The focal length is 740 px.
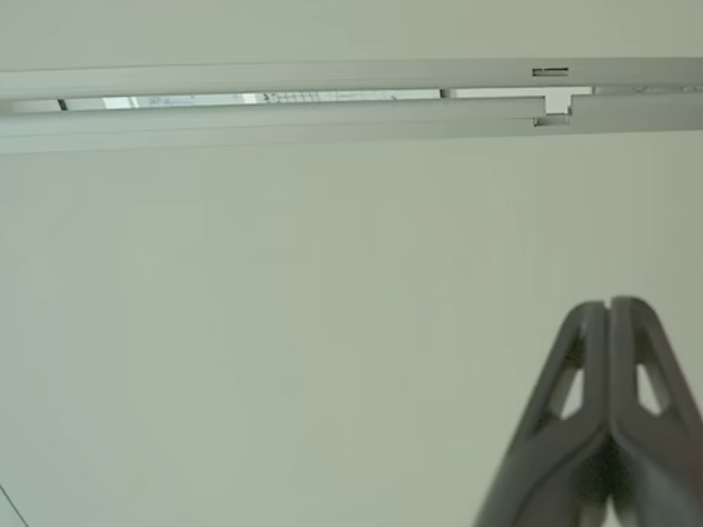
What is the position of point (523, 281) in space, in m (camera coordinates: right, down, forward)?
(0.172, 0.019, 0.743)

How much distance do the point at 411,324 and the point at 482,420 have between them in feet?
0.514

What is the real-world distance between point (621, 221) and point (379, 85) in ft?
0.857

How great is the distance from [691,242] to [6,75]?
653mm

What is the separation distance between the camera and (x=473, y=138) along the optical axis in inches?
26.67

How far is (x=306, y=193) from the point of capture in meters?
0.746

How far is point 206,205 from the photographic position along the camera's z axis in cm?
77.8

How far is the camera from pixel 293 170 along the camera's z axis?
29.03 inches

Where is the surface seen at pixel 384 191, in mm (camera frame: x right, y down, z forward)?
(32, -68, 725)

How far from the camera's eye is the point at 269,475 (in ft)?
3.153

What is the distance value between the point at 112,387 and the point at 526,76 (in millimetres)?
588

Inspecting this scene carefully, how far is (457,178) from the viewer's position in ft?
2.299

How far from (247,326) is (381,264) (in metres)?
0.168

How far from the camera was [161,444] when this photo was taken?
96.5 centimetres

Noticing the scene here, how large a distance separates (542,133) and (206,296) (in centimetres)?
38.9

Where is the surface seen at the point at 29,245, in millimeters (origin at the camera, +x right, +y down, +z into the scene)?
(-309, -18, 854)

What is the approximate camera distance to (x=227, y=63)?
27.53 inches

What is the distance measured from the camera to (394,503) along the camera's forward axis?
954mm

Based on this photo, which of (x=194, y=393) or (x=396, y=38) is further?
(x=194, y=393)

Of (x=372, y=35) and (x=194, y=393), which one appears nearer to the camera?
(x=372, y=35)
